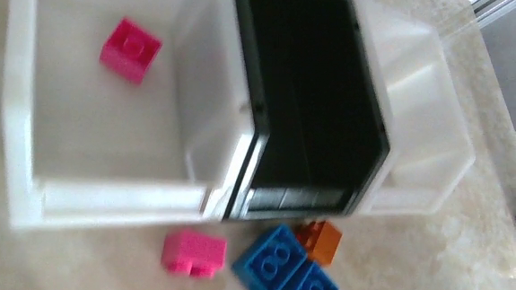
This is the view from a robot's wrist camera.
> Looking at the picture, would you say the pink lego at pixel (x=130, y=49) is left or right of the blue lego at pixel (x=267, y=265)?
left
> The blue lego at pixel (x=267, y=265) doesn't move. Which direction in the frame, up or down, does the pink lego at pixel (x=130, y=49) have to travel to reach it?
down
> width of the blue lego at pixel (x=267, y=265) less than 0.02 m? (yes/no)
no
> Image-space vertical direction needed to move the pink lego at pixel (x=130, y=49) onto the stray magenta brick at pixel (x=194, y=253): up or down?
down
> Is the measured width of the stray magenta brick at pixel (x=194, y=253) below 0.1 m? (yes/no)
yes
